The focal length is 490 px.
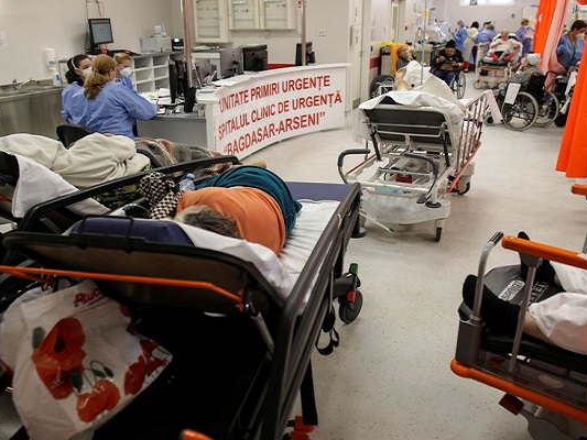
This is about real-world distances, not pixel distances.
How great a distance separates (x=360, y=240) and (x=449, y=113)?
1.11 meters

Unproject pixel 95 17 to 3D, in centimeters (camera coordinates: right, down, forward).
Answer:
(-276, -284, 692)

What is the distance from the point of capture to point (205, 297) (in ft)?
4.70

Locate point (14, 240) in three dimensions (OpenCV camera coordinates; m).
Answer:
(-0.74, 0.05, 1.33)

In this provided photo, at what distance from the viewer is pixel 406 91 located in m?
3.62

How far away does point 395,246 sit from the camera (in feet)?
11.6

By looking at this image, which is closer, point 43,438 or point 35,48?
point 43,438

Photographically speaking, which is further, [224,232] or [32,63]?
[32,63]

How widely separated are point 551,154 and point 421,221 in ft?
11.5

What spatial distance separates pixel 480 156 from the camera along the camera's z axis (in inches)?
234

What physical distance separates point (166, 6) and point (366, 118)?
6.30 metres

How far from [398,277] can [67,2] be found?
579 cm

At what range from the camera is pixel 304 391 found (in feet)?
5.76

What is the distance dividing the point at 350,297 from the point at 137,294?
1210 mm

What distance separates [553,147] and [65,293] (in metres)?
6.48

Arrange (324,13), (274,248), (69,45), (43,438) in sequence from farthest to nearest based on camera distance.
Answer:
1. (324,13)
2. (69,45)
3. (274,248)
4. (43,438)

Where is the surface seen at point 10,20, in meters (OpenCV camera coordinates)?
(-3.19, -2.26, 5.62)

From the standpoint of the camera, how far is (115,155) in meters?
2.45

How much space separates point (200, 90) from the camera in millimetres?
4678

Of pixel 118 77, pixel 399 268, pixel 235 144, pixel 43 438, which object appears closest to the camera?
pixel 43 438

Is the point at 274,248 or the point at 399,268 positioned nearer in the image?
the point at 274,248

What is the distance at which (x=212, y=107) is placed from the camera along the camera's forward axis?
4415mm

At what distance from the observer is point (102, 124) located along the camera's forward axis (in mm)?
3890
